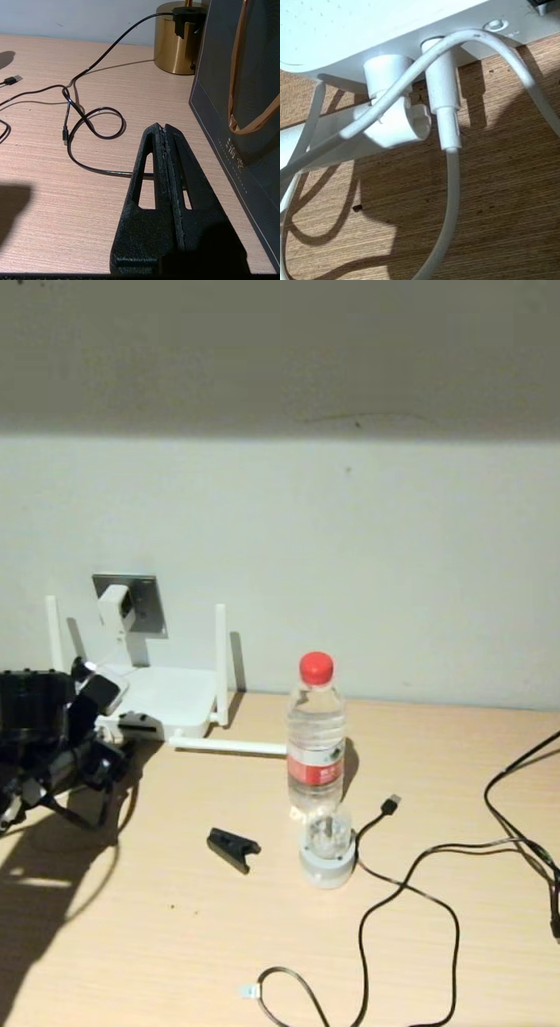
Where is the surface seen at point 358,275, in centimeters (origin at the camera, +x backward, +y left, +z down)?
(-18.0, 2.1, 4.8)

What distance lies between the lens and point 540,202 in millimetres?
147

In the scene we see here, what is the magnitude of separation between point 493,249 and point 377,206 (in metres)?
0.046

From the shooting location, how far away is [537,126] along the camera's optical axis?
0.491ft

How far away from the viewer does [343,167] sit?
189 millimetres

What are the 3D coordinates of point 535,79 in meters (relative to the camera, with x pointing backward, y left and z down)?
(-0.142, -0.032, -0.017)

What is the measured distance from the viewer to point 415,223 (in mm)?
170

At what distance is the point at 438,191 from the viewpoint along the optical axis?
0.545ft

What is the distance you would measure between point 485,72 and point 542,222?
5.0cm

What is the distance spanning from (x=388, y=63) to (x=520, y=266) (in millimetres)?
70

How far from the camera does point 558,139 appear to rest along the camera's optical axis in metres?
0.146

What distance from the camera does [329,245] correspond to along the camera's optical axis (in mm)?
188

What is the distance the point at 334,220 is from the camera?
0.617ft

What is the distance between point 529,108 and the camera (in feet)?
0.498

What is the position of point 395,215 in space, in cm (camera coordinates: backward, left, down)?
(-17.4, 0.8, 2.6)
